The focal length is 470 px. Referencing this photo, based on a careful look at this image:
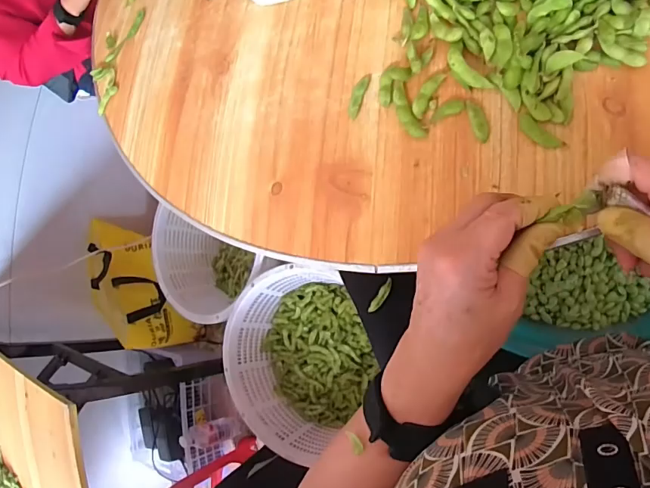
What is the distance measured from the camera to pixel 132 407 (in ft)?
4.32

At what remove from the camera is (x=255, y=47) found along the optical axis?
0.47m

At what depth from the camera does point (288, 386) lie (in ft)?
3.55

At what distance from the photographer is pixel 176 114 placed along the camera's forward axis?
1.682 feet

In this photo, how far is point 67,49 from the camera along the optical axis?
0.74m

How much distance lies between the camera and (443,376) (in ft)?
0.87

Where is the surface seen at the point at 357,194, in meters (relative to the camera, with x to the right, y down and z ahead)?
(0.027, -0.041, 0.390)

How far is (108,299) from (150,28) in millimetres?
793

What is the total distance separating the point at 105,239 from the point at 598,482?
1.33 m

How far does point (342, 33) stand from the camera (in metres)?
0.41

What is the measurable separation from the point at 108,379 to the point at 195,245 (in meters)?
0.58

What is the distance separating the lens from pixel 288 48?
44.5 cm

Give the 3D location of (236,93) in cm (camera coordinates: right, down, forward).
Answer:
(-9.9, -15.3, 47.2)

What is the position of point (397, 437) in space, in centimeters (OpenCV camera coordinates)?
(4.1, 12.8, 28.8)

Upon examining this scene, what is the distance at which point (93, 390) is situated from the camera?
755 millimetres

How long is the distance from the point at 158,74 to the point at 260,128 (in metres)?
0.21
